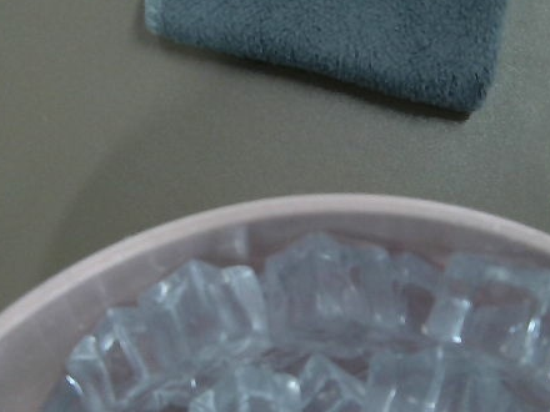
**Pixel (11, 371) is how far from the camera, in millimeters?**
about 138 mm

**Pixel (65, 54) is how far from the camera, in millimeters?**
about 209 mm

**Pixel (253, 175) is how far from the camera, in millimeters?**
about 206 mm

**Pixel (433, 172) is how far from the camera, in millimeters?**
about 207 mm

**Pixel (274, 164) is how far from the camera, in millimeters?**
about 206 mm

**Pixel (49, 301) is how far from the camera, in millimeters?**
about 145 mm

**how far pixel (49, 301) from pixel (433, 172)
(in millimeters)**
about 134 mm

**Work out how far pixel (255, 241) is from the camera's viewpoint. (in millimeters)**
about 167 mm

